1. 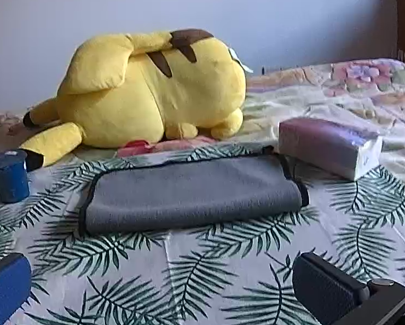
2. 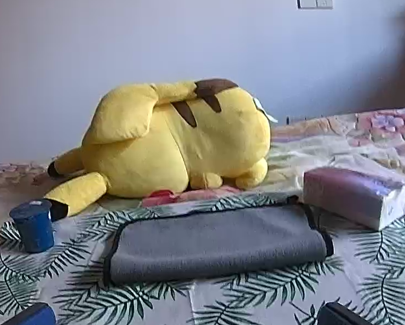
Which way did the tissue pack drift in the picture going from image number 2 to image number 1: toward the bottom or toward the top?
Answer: toward the top
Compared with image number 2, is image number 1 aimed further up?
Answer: no
